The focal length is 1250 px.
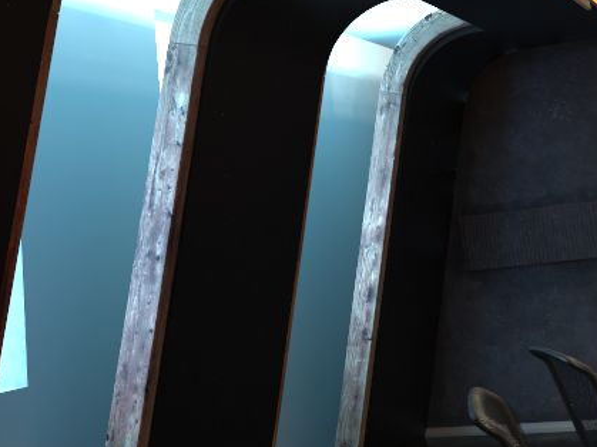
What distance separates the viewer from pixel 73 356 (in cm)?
727

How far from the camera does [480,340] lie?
10.9 metres

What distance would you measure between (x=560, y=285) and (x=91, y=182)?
4626 millimetres

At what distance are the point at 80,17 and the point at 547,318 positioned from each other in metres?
5.00

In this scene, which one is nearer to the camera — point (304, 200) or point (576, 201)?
point (304, 200)

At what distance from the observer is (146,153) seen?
819 centimetres

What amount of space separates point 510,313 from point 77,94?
477 cm

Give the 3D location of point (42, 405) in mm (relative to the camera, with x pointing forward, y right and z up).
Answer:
(6976, -1345, -919)

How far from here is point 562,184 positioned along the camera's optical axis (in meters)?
10.6

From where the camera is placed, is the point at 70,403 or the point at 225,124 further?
the point at 70,403

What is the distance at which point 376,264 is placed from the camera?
953 cm

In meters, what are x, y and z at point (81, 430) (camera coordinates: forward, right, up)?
(7.30, -1.18, -1.09)

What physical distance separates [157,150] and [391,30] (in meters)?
5.94

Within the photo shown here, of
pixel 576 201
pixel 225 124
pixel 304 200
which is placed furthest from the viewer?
pixel 576 201

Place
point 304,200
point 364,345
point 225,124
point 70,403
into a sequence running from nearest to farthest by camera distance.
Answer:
point 225,124
point 70,403
point 304,200
point 364,345

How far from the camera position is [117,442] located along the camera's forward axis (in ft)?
21.6

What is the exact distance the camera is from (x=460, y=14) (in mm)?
8494

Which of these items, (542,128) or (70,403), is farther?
(542,128)

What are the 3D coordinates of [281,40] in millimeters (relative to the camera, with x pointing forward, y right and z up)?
(7160, -98, 1029)

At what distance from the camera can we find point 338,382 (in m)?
10.8

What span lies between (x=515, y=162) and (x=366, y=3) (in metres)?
3.56

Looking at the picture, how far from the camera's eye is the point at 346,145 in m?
11.6

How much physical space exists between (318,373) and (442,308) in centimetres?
131
